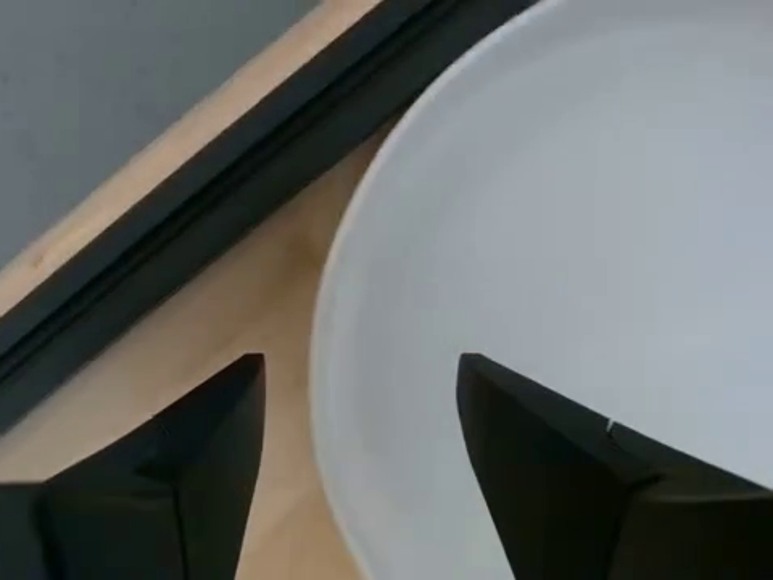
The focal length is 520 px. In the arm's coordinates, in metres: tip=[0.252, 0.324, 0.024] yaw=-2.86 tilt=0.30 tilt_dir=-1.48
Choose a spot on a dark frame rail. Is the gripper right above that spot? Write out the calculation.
Dark frame rail: pixel (166, 226)
Going straight down, the gripper lands at: (355, 373)
Offset right in the image ≈ -0.040 m
Offset up in the image ≈ 0.034 m
Image right, in the arm's axes = (cos(yaw), sin(yaw)) = (cos(-2.86), sin(-2.86)) = (-0.961, -0.278)
Image up, in the arm's axes = (-sin(yaw), cos(yaw)) = (0.278, -0.961)
Move = offset right · image right + offset up · image up = -0.040 · (-0.961, -0.278) + 0.034 · (0.278, -0.961) = (0.048, -0.022) m
New position = tip + move = (0.252, 0.324) + (0.048, -0.022) = (0.300, 0.302) m
Length of the move = √(0.048² + (-0.022)²) = 0.053 m
Lined up (within 0.02 m)? 0.053 ≥ 0.02, so no
